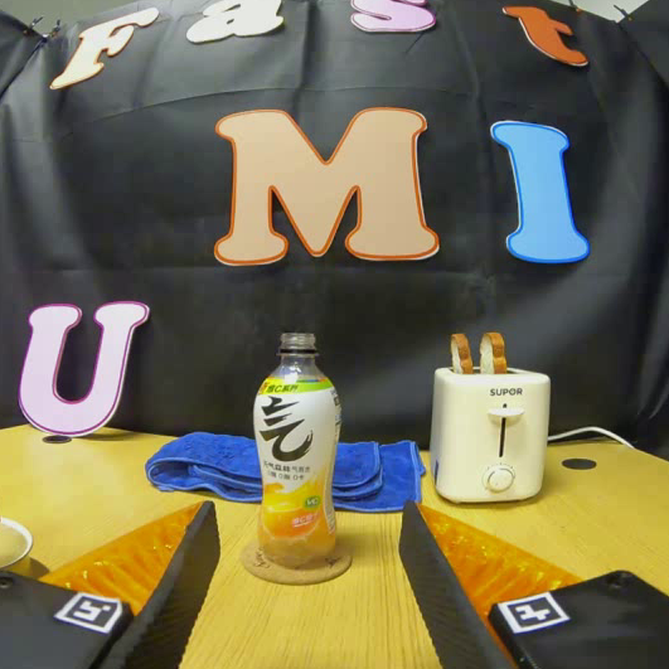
estimated width of the bottle: 2.3in
lens-to-white toaster distance: 15.4in
the coaster z-depth: 11.1in
